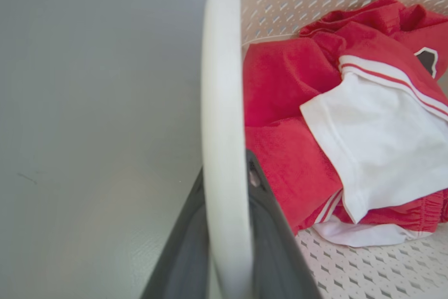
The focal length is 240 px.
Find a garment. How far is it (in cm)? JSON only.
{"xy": [385, 34], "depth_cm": 16.0}
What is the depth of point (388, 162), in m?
0.159
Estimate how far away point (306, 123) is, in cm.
15.2
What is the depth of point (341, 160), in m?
0.155
